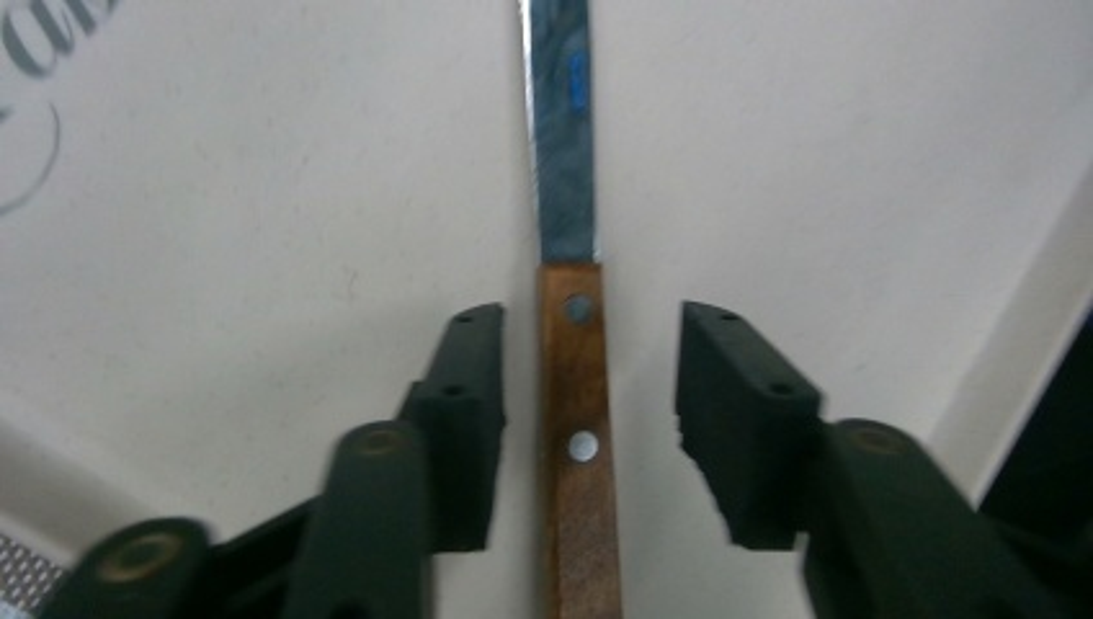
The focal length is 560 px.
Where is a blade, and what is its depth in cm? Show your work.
Location: (552, 99)
Edges: (529, 133), (590, 129)
Apparent size = sqrt((590 - 529)**2 + (133 - 129)**2) = 61 px
True size ~ 1.3 cm
Depth = focal length * true size / apparent size = 560 * 1.3 / 61 = 11.9 cm
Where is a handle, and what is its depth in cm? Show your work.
Location: (578, 473)
Edges: (545, 442), (609, 440)
Apparent size = sqrt((609 - 545)**2 + (442 - 440)**2) = 64 px
True size ~ 1.2 cm
Depth = focal length * true size / apparent size = 560 * 1.2 / 64 = 10.5 cm
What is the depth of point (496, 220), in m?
0.121
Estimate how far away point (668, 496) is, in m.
0.130
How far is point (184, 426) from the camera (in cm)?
10.7
